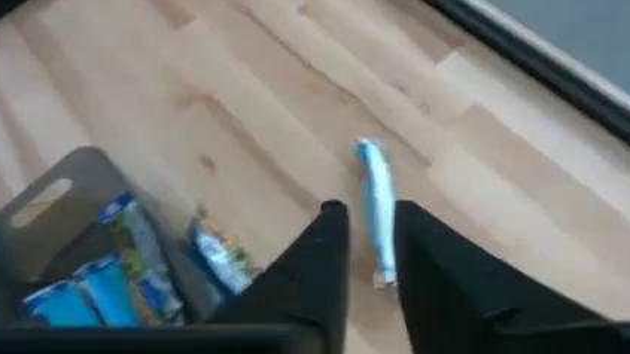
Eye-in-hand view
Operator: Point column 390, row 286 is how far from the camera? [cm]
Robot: About 39.7 cm.
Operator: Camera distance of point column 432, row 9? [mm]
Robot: 492 mm or so.
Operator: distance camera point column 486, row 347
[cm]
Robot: About 6.2 cm from the camera.
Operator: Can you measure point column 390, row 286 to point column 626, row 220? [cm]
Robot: Approximately 19.5 cm.
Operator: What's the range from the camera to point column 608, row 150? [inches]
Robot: Somewhere near 15.8 in.
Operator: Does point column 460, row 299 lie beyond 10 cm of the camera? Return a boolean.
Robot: false
